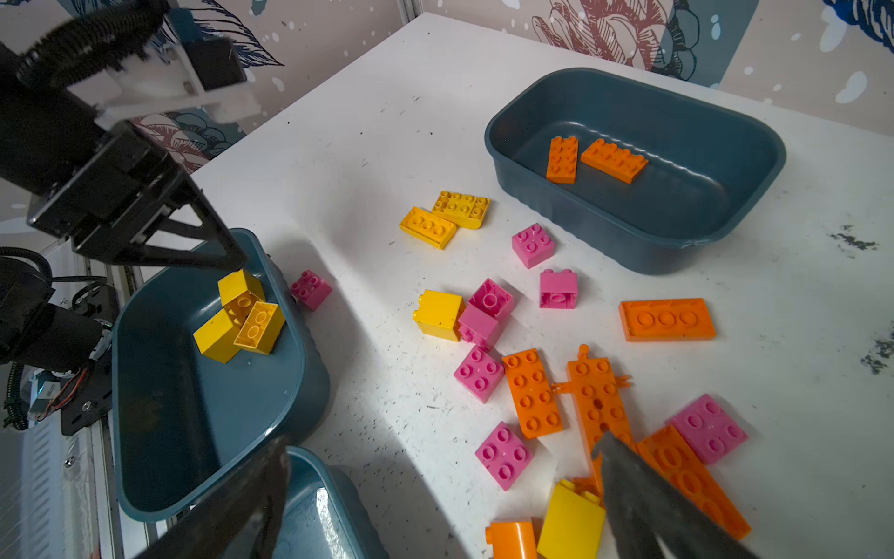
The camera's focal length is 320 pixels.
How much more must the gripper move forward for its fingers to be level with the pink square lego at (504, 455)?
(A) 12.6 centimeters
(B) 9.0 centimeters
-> B
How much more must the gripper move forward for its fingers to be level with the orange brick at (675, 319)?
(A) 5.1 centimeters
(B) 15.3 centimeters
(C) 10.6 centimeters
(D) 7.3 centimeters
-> B
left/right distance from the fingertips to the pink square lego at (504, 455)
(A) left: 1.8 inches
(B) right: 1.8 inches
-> B
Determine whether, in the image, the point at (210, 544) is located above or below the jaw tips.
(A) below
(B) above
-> A
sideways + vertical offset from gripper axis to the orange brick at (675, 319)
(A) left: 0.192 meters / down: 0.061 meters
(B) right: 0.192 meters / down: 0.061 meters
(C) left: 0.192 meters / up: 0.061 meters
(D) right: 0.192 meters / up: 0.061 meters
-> B
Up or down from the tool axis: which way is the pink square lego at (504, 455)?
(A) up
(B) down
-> B
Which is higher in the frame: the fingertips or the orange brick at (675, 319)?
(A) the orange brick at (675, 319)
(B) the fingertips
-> A
